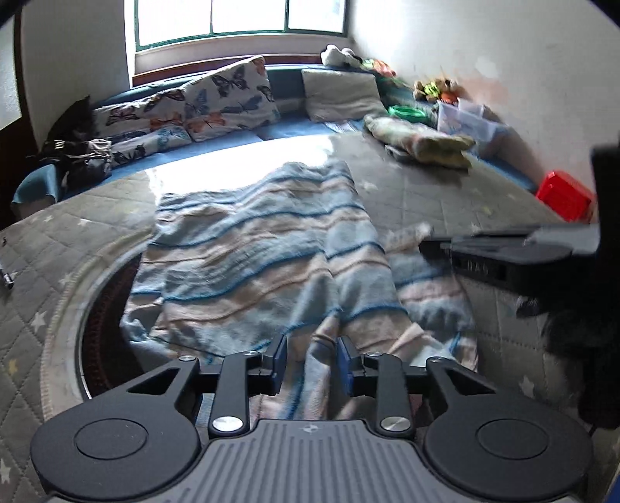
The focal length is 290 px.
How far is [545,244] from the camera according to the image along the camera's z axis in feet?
0.450

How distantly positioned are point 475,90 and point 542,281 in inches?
83.72

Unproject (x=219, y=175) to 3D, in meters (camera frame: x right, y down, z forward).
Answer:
(-0.139, -0.143, 0.397)

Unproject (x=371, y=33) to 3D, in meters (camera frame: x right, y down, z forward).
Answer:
(0.566, -2.332, 2.039)

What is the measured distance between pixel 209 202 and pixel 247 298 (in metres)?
0.172

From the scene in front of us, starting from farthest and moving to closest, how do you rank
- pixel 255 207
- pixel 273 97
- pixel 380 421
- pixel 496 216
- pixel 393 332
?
1. pixel 273 97
2. pixel 496 216
3. pixel 255 207
4. pixel 393 332
5. pixel 380 421

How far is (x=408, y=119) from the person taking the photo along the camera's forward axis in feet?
5.444

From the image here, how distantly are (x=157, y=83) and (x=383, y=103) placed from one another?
1.695 m

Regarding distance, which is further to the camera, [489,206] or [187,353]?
[489,206]

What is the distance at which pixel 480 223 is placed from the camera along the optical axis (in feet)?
1.122

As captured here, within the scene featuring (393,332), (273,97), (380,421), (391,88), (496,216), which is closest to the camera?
(380,421)

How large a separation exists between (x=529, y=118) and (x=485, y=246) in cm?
187.6

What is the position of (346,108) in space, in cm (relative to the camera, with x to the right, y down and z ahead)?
(23.3, -114.6, 177.7)

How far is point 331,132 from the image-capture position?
156.9cm

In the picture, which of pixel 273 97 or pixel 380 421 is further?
pixel 273 97

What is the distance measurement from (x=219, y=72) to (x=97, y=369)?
1852 mm

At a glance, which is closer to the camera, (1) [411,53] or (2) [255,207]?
(2) [255,207]

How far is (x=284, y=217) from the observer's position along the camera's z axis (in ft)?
0.897

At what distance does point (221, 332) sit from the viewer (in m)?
0.201

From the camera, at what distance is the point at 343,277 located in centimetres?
21.0

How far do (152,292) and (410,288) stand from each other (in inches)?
8.94

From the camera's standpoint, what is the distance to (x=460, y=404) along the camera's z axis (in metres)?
0.063

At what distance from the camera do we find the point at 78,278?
0.778 feet
